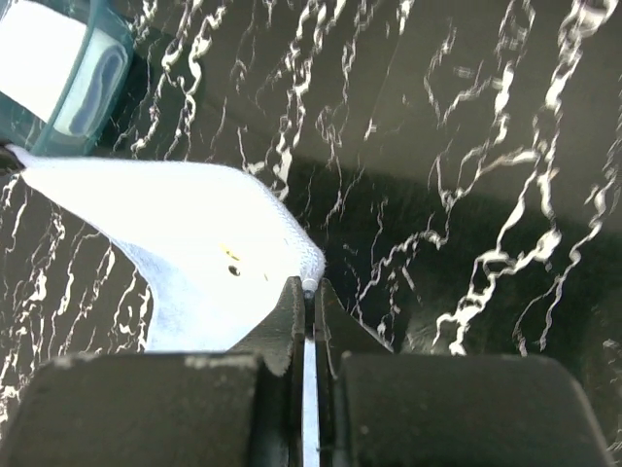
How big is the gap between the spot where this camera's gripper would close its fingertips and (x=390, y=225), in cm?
16.9

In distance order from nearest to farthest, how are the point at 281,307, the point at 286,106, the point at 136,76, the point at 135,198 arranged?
the point at 281,307, the point at 135,198, the point at 286,106, the point at 136,76

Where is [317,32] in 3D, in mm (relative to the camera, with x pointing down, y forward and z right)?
(-190, 351, 2)

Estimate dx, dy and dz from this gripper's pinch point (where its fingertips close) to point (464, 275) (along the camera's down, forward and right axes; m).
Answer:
(0.008, 0.128, 0.111)

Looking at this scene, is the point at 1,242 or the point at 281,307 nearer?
the point at 281,307

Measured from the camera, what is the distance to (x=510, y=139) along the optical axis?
27.4cm

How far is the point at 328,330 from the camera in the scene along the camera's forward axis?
0.303 ft

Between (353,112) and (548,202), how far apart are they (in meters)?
0.167

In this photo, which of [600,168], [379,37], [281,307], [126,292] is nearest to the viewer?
[281,307]

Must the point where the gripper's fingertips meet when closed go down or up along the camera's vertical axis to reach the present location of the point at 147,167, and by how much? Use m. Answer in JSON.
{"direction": "up", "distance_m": 0.056}

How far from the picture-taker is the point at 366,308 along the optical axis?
0.998 ft

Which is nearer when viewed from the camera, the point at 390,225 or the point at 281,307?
the point at 281,307

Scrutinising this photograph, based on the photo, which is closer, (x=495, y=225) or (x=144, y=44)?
(x=495, y=225)

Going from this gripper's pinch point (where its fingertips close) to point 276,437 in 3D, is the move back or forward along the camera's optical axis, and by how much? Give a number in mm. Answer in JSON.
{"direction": "back", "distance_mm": 93}

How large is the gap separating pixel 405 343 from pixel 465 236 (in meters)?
0.092

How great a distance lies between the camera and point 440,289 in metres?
0.283

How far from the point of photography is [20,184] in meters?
0.519

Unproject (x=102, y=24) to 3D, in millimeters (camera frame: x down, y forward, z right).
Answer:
(-223, 394, -223)

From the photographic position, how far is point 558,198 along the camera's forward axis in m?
0.258

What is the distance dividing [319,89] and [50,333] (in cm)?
43.0

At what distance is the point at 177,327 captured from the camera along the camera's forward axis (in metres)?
0.344

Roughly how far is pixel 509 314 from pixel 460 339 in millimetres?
38

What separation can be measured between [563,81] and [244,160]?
0.266 metres

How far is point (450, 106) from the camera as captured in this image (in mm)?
294

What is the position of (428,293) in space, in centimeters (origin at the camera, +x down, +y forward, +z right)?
(4.2, 28.6, 8.5)

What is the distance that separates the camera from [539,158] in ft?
0.870

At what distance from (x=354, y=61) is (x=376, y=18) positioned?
0.041 meters
